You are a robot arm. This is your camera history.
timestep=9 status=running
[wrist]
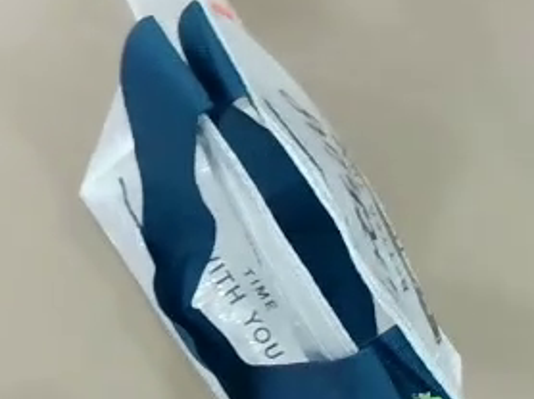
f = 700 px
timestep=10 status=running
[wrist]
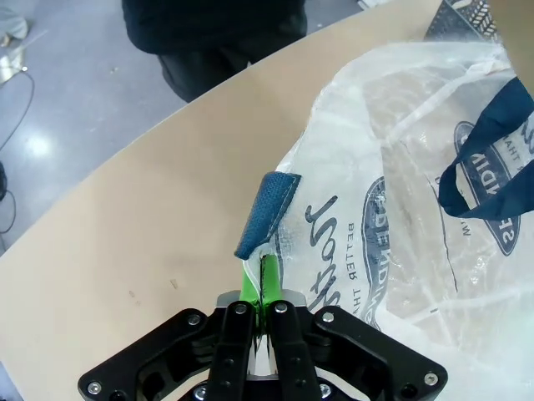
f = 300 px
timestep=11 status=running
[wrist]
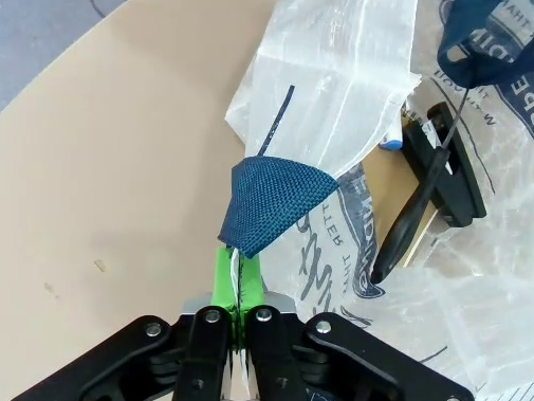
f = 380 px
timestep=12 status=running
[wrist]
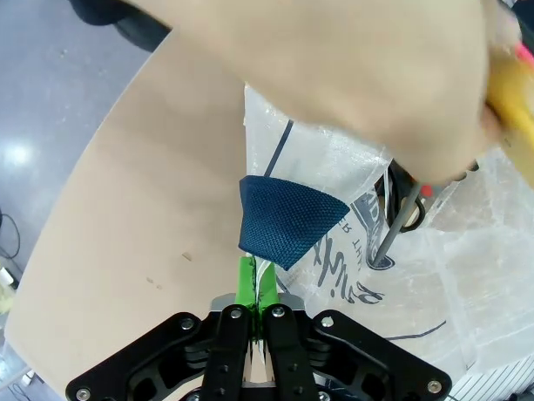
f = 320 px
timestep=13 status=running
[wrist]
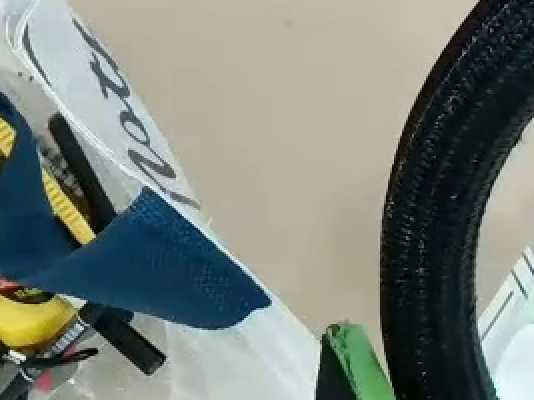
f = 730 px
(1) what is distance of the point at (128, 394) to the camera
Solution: 42.0 cm
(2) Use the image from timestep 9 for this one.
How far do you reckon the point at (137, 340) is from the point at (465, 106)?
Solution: 30.8 cm
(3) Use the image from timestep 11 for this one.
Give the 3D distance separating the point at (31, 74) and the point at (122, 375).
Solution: 147.6 cm
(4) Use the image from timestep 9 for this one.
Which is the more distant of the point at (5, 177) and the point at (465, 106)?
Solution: The point at (465, 106)
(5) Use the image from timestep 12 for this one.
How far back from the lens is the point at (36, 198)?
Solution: 131.3 cm
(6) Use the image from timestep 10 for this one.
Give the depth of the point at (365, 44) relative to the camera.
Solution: 42.2 cm
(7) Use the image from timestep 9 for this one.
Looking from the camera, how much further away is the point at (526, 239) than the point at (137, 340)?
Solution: 7.5 cm
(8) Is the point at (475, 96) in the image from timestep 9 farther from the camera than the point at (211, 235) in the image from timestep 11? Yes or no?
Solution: Yes
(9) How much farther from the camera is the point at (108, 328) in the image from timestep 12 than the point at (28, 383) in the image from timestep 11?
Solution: 6.4 cm
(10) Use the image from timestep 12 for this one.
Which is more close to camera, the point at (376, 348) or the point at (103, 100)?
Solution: The point at (376, 348)
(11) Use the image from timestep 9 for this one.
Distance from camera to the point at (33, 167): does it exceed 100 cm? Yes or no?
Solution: No
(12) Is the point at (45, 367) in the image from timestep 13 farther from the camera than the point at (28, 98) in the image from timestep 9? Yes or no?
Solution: No
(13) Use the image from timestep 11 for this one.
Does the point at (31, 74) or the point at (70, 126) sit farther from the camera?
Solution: The point at (31, 74)
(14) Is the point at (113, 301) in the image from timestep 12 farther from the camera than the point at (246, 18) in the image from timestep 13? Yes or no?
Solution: No
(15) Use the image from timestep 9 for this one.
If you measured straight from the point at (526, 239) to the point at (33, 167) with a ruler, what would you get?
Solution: 36.8 cm
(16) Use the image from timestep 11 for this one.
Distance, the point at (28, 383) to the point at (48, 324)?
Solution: 7.5 cm
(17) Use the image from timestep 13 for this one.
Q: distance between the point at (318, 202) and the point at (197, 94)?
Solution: 11.6 cm
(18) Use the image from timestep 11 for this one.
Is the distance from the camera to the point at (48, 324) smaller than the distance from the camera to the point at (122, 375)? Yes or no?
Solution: No
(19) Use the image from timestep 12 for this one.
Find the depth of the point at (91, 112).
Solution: 127.9 cm
